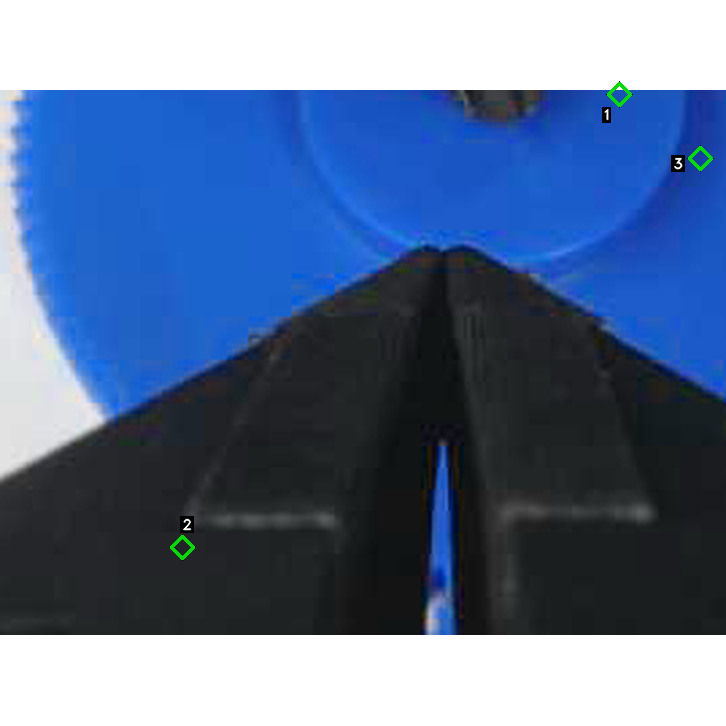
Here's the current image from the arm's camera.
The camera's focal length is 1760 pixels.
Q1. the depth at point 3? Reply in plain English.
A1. Depth: 28.7 cm.

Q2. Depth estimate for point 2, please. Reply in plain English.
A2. Looks like 8.5 cm.

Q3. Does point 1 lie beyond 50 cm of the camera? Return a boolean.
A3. False

